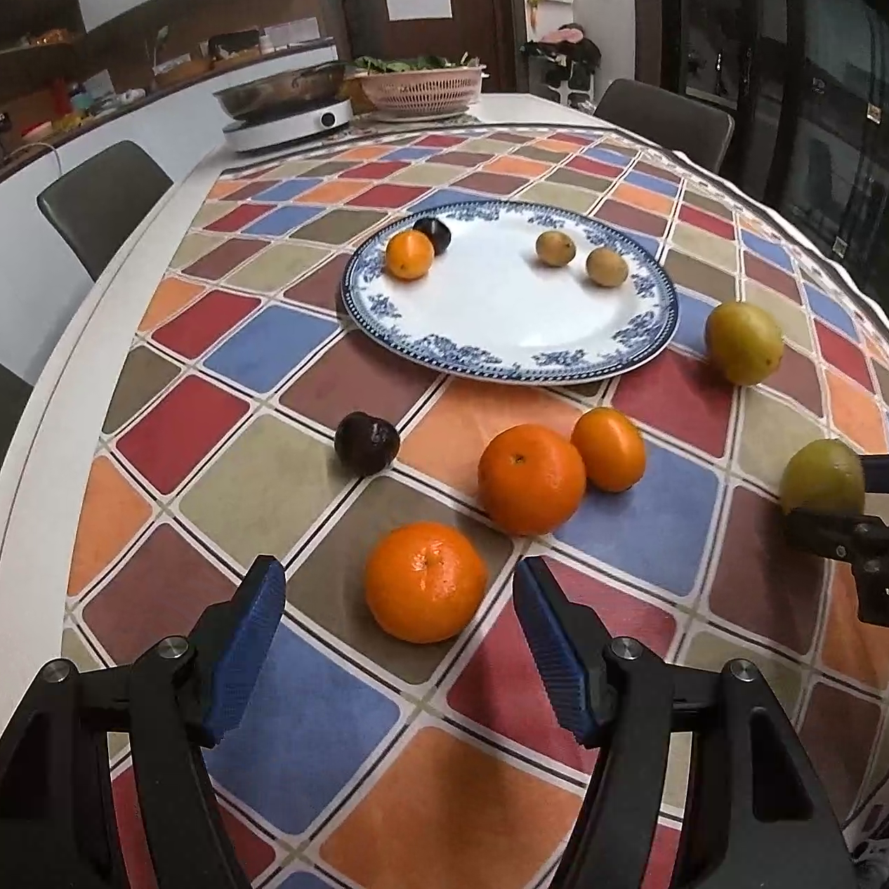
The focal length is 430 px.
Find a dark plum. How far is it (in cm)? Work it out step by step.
Position in the image: (367, 442)
Opposite edges: (334, 436), (396, 457)
Apparent size = √((396 - 334)² + (457 - 436)²) = 65 px
Actual size ≈ 2.7 cm
Depth = focal length · actual size / apparent size = 430 · 2.7 / 65 = 17.9 cm
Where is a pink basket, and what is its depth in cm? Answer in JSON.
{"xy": [422, 89], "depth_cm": 53.3}
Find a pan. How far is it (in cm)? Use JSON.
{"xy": [287, 92], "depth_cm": 52.0}
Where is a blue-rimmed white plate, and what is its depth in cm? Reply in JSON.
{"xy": [517, 356], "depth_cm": 20.7}
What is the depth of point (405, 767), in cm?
11.7
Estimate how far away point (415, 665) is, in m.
0.139
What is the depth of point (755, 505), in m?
0.151
